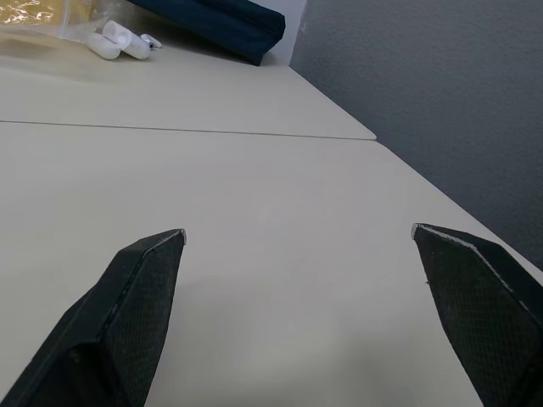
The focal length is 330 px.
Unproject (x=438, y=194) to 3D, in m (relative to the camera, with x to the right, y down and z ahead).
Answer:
(0.154, -0.009, 0.307)

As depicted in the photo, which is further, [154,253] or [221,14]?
[221,14]

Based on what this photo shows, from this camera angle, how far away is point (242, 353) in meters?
0.117

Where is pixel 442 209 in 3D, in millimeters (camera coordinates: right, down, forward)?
(143, 5, 279)

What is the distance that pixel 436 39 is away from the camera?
0.438m

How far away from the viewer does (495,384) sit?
6.6 centimetres

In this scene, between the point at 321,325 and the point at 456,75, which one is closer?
the point at 321,325

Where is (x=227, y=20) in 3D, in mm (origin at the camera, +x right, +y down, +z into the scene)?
(-60, -244, 436)

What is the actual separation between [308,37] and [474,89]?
0.333 meters

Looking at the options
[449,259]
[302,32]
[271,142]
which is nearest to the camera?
[449,259]

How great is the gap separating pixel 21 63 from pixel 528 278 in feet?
1.252

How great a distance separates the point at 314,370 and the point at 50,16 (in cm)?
37.4

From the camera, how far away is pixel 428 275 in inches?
3.72

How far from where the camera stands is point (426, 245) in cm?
9.6

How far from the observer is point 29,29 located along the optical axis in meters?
0.303

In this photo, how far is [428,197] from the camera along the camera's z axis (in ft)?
0.964

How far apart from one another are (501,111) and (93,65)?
45.9 centimetres

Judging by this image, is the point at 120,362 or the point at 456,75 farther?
the point at 456,75

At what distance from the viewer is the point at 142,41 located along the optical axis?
371 mm

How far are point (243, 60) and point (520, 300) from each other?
1.916 feet

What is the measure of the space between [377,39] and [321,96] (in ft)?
0.401

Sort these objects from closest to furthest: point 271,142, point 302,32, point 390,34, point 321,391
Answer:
point 321,391
point 271,142
point 390,34
point 302,32

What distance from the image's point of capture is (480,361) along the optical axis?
70mm
